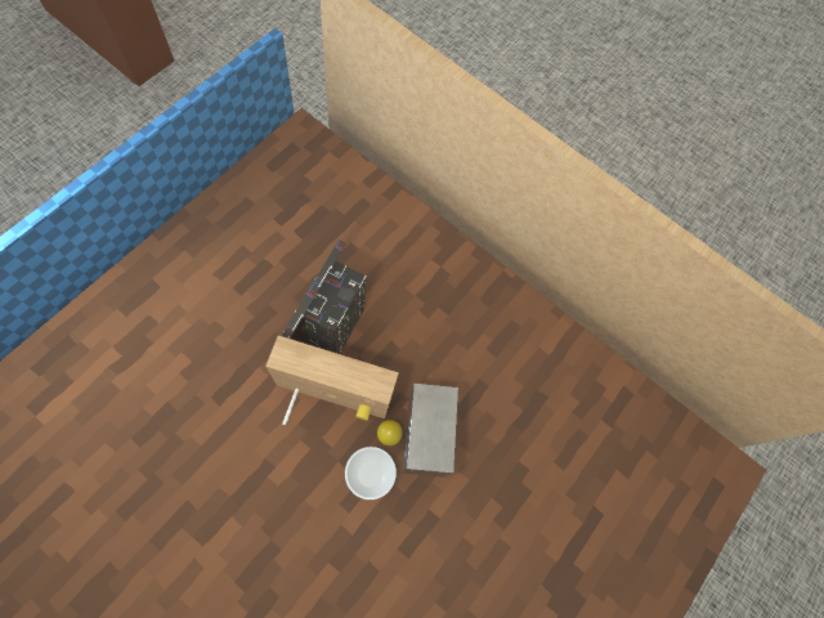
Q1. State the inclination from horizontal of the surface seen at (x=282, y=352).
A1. About 0°.

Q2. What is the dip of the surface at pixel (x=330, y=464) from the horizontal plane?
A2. About 0°.

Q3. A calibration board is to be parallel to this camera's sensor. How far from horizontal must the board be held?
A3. About 21°.

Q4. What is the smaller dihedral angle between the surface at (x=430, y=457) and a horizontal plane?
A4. About 0°.

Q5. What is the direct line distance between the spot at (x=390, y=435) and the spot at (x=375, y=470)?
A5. About 7 cm.

